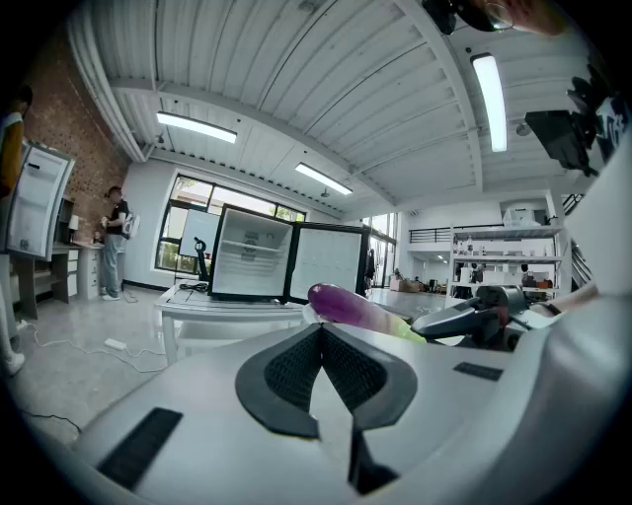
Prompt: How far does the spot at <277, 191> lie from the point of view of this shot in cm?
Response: About 362 centimetres

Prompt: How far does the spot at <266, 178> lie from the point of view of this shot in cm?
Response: About 332 centimetres

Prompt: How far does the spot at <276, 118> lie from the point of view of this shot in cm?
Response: About 163 centimetres

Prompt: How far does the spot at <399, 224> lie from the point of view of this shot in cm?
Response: About 441 centimetres

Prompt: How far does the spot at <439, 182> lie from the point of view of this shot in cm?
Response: About 237 centimetres

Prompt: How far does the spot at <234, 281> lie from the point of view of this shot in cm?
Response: About 88 centimetres

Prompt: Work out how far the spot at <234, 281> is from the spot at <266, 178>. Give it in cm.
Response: About 324 centimetres

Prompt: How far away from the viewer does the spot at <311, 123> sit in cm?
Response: About 171 centimetres

